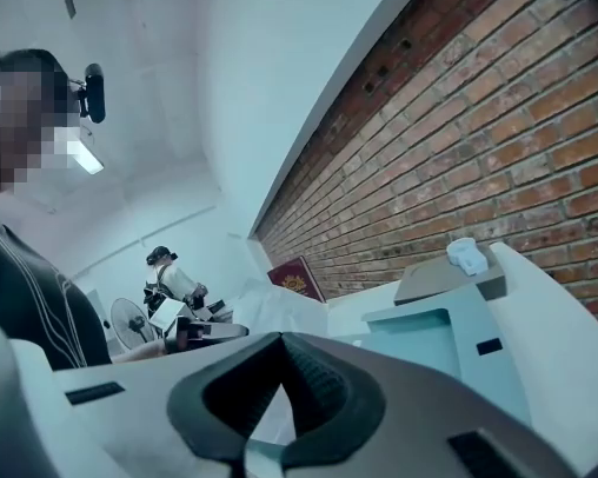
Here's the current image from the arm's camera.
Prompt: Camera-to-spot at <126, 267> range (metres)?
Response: 1.94 meters

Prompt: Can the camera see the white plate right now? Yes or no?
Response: no

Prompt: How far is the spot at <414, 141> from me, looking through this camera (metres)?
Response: 0.47 meters

